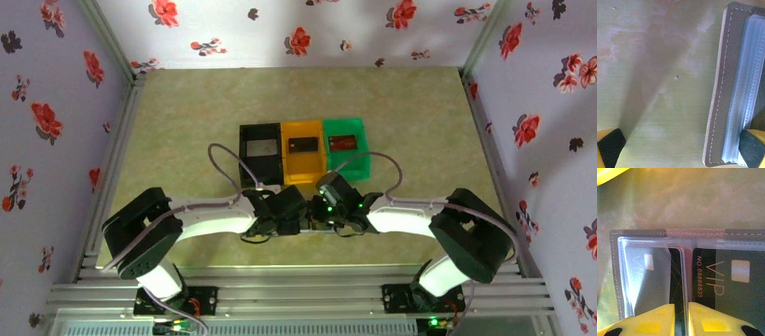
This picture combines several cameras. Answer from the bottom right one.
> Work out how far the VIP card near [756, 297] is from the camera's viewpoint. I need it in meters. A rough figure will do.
Roughly 0.08m from the viewpoint.
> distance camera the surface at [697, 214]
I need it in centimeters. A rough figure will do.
Around 10cm.
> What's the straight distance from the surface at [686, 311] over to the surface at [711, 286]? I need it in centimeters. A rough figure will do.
The distance is about 3cm.
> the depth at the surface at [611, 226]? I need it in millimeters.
Somewhere near 147mm.
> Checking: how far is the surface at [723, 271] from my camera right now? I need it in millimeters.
The camera is 89mm from the surface at [723, 271].
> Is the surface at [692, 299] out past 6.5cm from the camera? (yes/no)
Yes.
